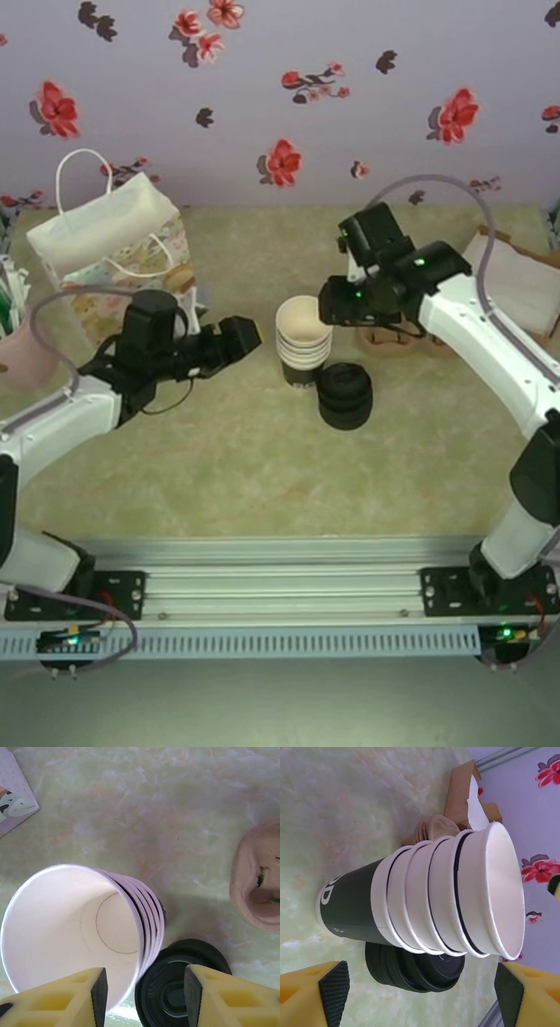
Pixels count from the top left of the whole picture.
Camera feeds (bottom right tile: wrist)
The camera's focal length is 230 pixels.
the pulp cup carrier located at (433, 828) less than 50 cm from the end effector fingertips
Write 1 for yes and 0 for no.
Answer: 1
